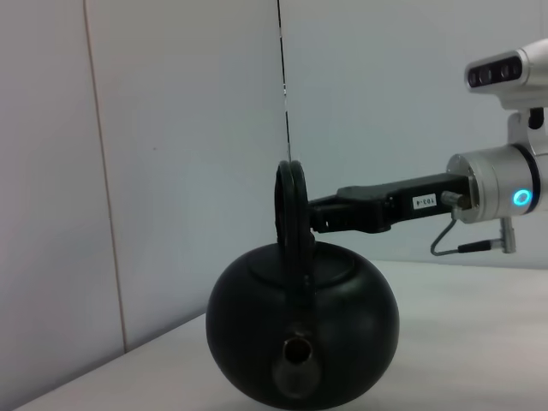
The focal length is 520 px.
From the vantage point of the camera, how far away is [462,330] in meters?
0.53

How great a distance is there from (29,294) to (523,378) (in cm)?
42.5

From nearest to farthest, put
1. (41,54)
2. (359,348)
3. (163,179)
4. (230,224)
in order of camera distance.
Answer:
(359,348), (41,54), (163,179), (230,224)

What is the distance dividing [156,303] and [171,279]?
0.120 feet

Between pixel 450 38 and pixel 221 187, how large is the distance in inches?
15.09

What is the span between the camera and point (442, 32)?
741mm

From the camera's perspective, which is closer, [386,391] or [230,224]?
[386,391]

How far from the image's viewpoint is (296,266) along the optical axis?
1.090 ft

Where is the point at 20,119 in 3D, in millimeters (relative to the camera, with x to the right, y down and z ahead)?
(-220, -78, 468)

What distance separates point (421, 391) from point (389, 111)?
0.49 meters

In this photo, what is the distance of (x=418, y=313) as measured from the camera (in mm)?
587

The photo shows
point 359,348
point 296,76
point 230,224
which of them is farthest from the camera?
point 296,76

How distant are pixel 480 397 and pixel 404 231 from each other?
0.44 meters

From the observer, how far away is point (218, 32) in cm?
71.8

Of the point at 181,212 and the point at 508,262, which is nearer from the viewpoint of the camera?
the point at 181,212

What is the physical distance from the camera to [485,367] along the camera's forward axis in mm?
441

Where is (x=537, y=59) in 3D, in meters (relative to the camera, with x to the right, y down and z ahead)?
(0.190, -0.104, 0.371)

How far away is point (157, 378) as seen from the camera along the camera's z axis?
481 mm

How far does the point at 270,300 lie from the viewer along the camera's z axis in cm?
33.4

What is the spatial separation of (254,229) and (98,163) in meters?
0.30

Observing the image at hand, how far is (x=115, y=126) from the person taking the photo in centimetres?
55.9

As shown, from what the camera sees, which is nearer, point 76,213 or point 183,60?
point 76,213

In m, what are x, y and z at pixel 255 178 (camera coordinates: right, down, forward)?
(-0.019, -0.044, 0.794)
